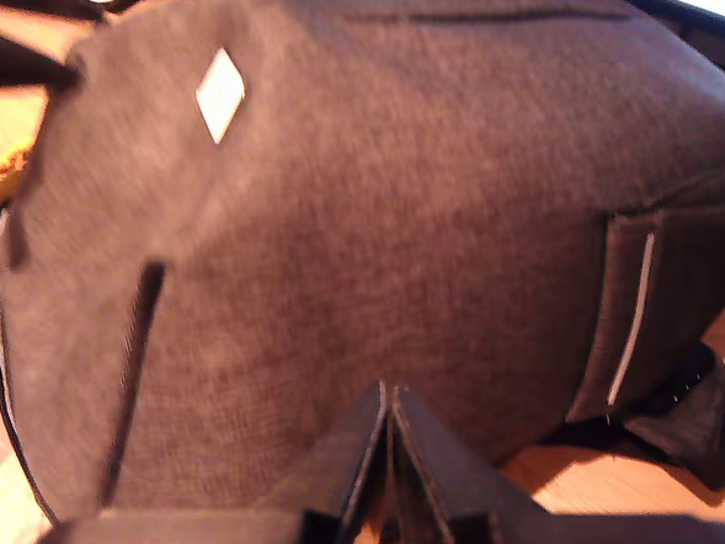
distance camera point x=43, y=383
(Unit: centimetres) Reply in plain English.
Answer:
The z-distance from the camera to point x=43, y=383 is 22.3 cm.
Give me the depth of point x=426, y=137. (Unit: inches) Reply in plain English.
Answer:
Point x=426, y=137 is at a depth of 8.4 in.
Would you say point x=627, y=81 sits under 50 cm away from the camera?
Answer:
Yes
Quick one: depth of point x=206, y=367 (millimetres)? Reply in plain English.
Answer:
The range from the camera to point x=206, y=367 is 179 mm.
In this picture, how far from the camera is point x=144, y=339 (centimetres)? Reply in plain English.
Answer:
Point x=144, y=339 lies at roughly 18.1 cm from the camera.
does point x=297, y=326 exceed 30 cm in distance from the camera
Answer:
No
